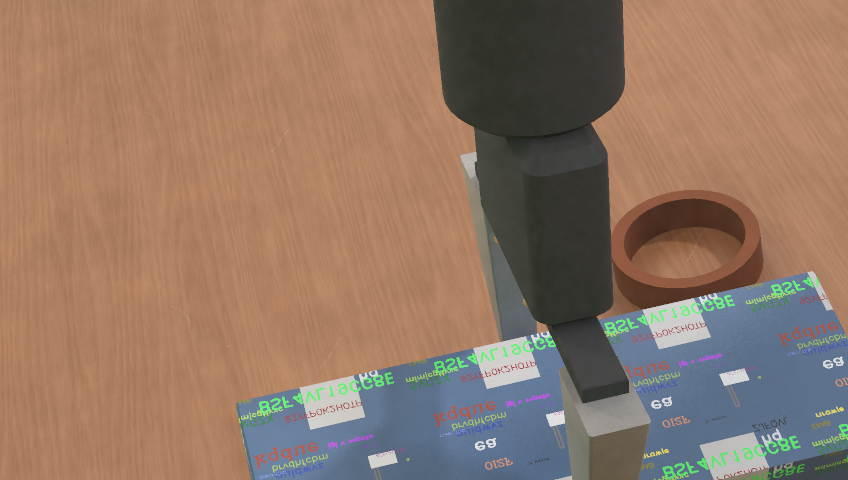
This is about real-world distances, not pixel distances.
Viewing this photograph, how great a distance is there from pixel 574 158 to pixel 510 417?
12.5 cm

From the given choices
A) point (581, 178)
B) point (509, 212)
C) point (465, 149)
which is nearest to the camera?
point (581, 178)

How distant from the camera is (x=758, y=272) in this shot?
113.4 cm

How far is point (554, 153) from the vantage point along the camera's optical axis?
0.512 meters

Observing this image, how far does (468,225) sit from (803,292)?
0.610 m

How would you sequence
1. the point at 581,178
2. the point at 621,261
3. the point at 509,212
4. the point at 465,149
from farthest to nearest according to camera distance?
1. the point at 465,149
2. the point at 621,261
3. the point at 509,212
4. the point at 581,178

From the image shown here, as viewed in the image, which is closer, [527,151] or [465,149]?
[527,151]

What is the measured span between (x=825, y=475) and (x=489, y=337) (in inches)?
21.72

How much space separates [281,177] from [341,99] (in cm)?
9.5

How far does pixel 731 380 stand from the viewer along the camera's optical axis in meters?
0.612

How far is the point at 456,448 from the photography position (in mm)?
598

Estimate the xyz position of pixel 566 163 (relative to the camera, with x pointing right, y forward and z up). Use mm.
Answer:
(40, 512, 21)

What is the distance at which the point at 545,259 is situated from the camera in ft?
1.733

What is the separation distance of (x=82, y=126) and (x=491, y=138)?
0.924m

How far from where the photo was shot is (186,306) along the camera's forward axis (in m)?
1.231

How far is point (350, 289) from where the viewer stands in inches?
47.62

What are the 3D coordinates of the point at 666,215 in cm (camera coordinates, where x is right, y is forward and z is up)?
(15.7, 118.0, 1.6)

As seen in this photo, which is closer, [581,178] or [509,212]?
[581,178]

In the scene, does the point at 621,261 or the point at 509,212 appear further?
the point at 621,261

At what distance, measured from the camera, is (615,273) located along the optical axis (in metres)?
1.149

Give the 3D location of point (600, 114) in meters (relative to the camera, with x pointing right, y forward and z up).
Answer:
(0.050, 0.518, 0.036)

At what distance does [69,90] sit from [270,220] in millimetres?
278

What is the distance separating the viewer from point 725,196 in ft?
3.824
